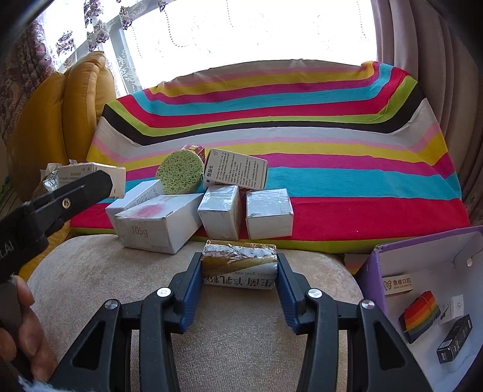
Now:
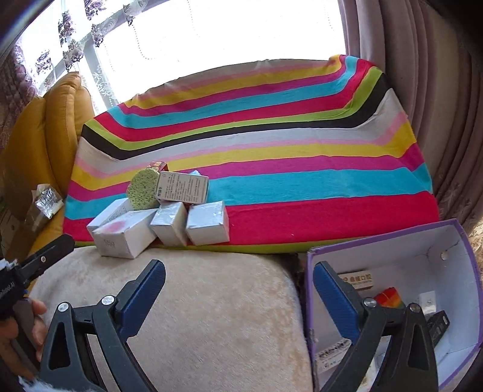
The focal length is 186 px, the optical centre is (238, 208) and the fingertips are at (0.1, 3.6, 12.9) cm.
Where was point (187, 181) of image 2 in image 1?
[244, 162]
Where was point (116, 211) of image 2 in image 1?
[145, 193]
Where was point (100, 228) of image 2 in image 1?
[126, 211]
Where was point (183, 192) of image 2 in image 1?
[239, 175]
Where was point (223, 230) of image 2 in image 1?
[291, 222]
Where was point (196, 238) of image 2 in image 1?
[255, 230]
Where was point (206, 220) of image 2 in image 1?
[271, 208]
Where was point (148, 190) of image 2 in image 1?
[185, 173]
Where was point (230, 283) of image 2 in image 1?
[313, 282]
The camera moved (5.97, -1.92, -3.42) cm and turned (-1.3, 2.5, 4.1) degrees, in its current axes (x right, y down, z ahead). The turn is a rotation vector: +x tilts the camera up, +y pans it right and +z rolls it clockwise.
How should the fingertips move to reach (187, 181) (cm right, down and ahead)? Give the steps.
Same point in image 1: (244, 162)
Lens distortion: small
Without the rotation = (244, 162) rotated by (1.3, -2.5, -4.1) degrees = (232, 157)
Disparity in x = 232 − 187 = 45 px
Pixels from centre = 232 − 238 = -6 px
Depth = (focal length × move right − pixels from centre × move ahead) ÷ disparity = (186 × 5.97 − (-6) × (-3.42)) ÷ 45 = (1110.42 − 20.52) ÷ 45 = 1089.9 ÷ 45 = 24.2 cm
Right of the camera ≈ -6.8 cm
Down from the camera ≈ -3.7 cm
From the fingertips = (right, down, depth) − fingertips = (-6.8, -3.7, 24.2) − (0.1, 3.6, 12.9) = (-6.9, -7.3, 11.3) cm
Between the fingers? no
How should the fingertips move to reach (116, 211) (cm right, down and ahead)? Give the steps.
Same point in image 1: (145, 193)
Lens distortion: too large to triangulate
Depth by eye ≈ 23.7 cm
Right of the camera ≈ -18.2 cm
Down from the camera ≈ 0.4 cm
From the fingertips = (right, down, depth) − fingertips = (-18.2, 0.4, 23.7) − (0.1, 3.6, 12.9) = (-18.3, -3.2, 10.8) cm
Between the fingers? no
